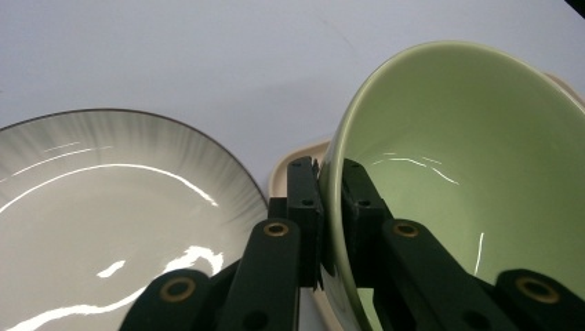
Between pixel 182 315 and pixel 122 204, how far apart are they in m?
0.14

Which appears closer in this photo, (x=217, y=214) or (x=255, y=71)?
(x=217, y=214)

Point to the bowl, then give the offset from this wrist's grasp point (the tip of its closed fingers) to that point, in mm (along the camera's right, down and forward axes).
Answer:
(469,179), offset (69, 0, 20)

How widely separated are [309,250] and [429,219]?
91 mm

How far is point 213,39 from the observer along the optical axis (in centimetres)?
25.6

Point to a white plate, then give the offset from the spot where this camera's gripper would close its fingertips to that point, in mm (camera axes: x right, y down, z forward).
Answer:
[104, 228], offset (-115, 29, 53)

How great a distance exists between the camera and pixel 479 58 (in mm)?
91

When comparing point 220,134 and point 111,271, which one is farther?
point 220,134

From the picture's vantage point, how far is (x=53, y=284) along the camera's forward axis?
150 mm

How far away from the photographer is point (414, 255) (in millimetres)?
61

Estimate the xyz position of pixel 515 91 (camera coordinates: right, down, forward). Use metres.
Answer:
(0.073, -0.024, 0.097)

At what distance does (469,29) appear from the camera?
36.4 cm

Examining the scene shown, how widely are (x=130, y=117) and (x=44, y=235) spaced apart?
7.7cm

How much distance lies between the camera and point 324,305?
17.7cm

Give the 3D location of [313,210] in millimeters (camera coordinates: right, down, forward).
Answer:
(6, 11, 74)

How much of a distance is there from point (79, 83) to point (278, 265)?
22.2cm

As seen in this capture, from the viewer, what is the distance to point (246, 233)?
17.4cm

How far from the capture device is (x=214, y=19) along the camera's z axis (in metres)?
0.27

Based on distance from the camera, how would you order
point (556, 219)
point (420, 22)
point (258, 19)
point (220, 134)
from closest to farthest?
point (556, 219) → point (220, 134) → point (258, 19) → point (420, 22)
